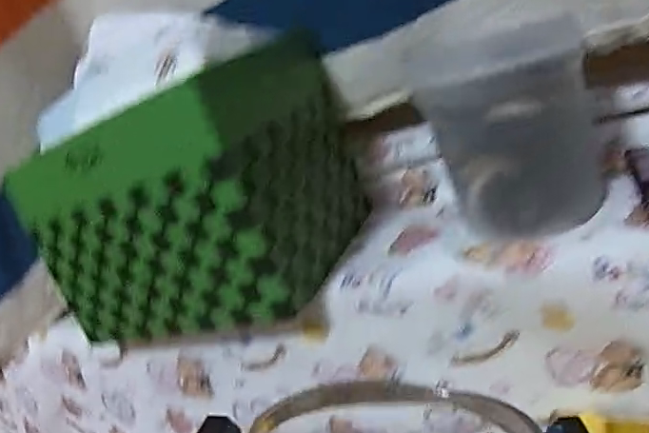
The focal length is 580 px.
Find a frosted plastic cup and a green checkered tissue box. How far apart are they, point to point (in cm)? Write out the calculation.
Frosted plastic cup: at (505, 103), depth ~ 25.2 cm
Green checkered tissue box: at (205, 210), depth ~ 27.0 cm
Gap in the image plane ~ 14.9 cm
Depth gap = 27.0 - 25.2 = 1.8 cm
Distance = sqrt(gap in the image plane**2 + depth gap**2) = sqrt(14.9**2 + 1.8**2) = 15.0 cm
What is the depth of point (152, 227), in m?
0.283
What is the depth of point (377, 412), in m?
0.331
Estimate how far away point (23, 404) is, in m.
0.454
